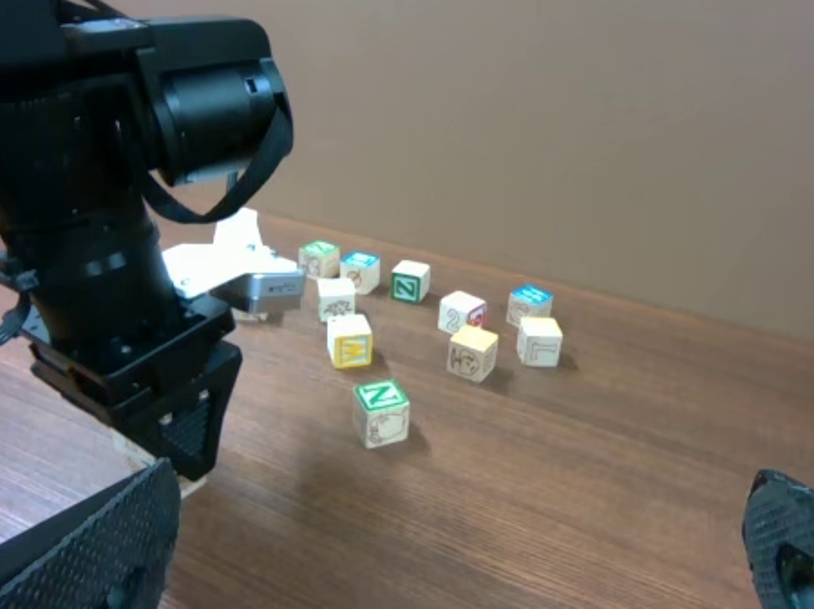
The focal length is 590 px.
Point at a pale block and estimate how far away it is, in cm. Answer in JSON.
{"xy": [382, 403], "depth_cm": 37.3}
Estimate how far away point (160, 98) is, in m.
0.23
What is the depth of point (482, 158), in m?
0.63
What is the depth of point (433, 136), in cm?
64.5
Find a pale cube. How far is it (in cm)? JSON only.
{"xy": [474, 340], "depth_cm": 45.9}
